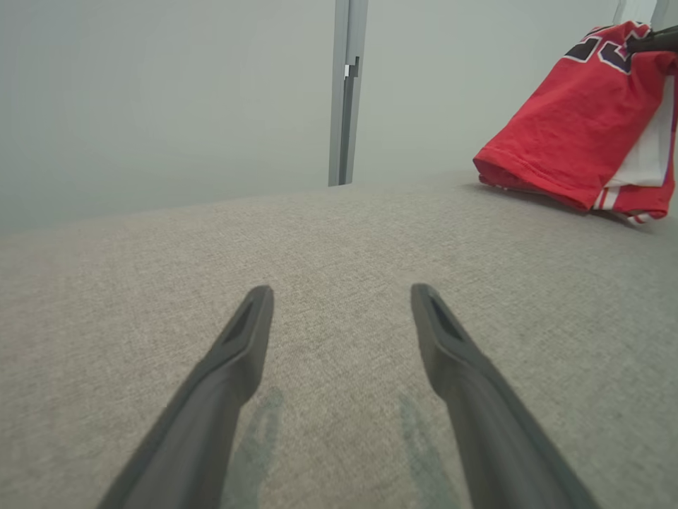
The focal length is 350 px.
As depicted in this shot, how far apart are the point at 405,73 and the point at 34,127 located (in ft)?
2.174

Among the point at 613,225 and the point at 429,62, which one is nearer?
the point at 613,225

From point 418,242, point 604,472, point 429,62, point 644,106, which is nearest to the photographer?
point 604,472

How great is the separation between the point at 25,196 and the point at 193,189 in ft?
0.729

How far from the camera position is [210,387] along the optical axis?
0.222 ft

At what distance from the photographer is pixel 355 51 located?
0.678m

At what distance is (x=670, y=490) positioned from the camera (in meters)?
0.100

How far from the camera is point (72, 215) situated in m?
0.505

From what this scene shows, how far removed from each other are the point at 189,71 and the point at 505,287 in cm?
54.4

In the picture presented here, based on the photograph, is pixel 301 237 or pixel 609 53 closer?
pixel 301 237

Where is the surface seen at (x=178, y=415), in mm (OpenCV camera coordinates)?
(-29, 29, 62)

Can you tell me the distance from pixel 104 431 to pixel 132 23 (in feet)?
1.808

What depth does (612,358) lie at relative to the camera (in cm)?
15.0

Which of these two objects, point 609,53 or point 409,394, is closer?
point 409,394

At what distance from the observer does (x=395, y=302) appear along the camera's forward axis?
176 millimetres

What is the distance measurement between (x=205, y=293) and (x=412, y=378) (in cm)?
11.0

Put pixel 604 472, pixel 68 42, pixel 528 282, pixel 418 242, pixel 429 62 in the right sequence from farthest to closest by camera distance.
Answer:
1. pixel 429 62
2. pixel 68 42
3. pixel 418 242
4. pixel 528 282
5. pixel 604 472

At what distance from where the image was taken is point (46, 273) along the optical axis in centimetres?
18.9

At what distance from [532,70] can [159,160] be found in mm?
976

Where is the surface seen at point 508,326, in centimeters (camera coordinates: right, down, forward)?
(8.3, 3.5, 16.5)

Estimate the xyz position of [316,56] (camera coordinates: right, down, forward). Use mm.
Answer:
(-41, -355, 633)

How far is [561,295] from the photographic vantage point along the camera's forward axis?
192 mm

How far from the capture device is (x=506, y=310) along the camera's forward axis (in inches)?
6.89
